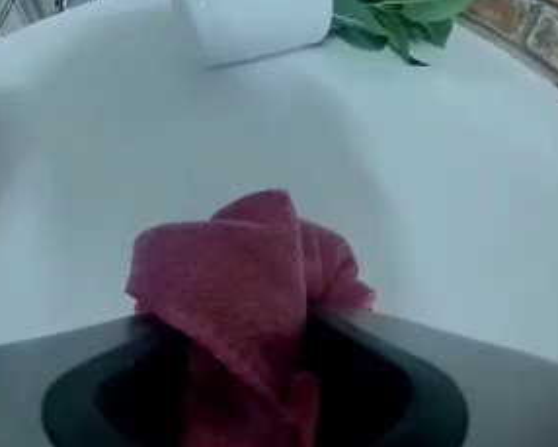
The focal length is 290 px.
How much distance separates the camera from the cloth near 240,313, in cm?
8.8
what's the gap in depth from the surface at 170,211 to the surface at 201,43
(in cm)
3.0
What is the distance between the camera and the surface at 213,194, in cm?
17.2
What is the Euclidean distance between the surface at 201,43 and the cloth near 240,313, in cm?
20.4
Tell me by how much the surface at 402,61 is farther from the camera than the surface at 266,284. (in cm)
14.8
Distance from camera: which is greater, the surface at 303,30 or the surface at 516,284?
surface at 303,30
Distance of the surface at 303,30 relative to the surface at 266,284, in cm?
20.2
